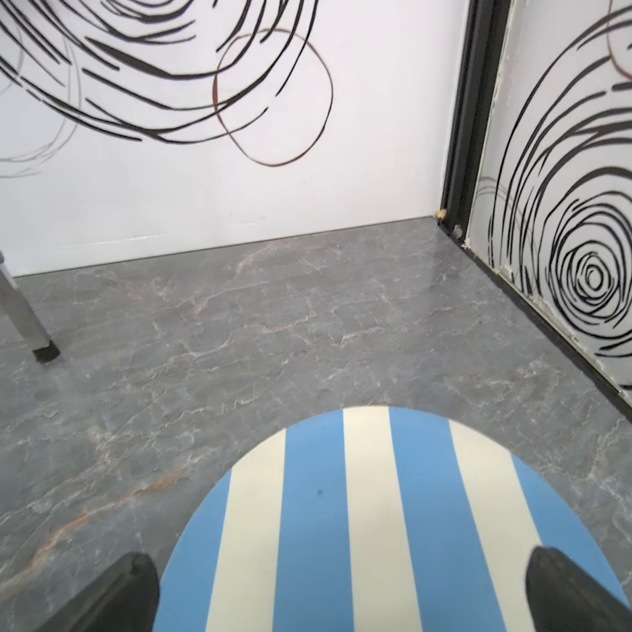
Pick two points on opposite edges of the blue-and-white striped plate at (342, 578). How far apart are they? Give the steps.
Physical span ≈ 19.9 cm
Edge pixels: (173, 551), (600, 551)
Apparent span = 600 − 173 = 427 px
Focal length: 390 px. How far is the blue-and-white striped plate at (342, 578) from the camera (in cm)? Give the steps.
Depth = focal length × physical span ÷ apparent span = 390 × 19.9 ÷ 427 = 18.2 cm
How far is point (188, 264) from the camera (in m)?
0.41
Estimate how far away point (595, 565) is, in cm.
17.4
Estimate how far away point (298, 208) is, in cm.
47.0
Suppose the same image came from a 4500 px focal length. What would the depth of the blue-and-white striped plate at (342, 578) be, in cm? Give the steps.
Depth = focal length × physical span ÷ apparent span = 4500 × 19.9 ÷ 427 = 209.7 cm
